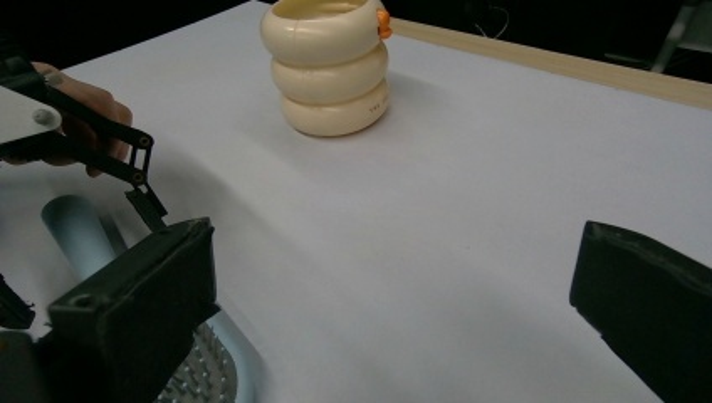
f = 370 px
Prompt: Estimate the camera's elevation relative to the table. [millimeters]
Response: The camera is at 186 mm.

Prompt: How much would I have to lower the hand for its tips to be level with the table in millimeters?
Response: The tips are 102 mm up.

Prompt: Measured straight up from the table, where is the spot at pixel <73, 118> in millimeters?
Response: Its height is 95 mm.

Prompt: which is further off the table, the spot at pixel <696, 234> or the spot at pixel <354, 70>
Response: The spot at pixel <354, 70> is higher.

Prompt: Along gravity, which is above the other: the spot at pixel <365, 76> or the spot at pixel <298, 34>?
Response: It's the spot at pixel <298, 34>.

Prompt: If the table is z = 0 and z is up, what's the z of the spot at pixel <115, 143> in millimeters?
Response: Its height is 75 mm.

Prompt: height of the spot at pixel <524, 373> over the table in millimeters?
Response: It's 0 mm up.

